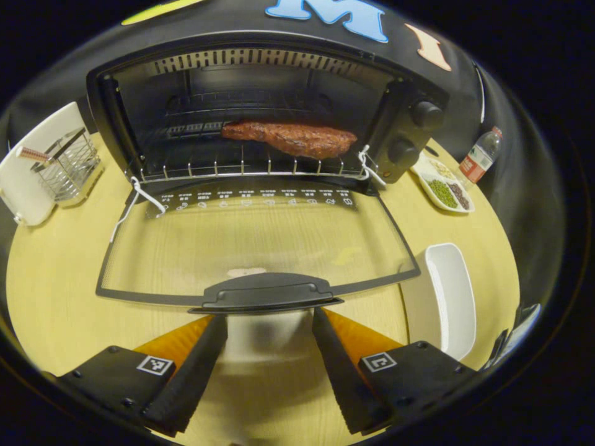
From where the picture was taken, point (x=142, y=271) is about 144 mm away.
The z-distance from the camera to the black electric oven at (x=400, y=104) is 145 mm.
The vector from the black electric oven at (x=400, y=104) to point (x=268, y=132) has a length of 141 mm.
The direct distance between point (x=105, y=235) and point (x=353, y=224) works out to 303 mm.
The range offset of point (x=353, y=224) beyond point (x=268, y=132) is 71 mm.
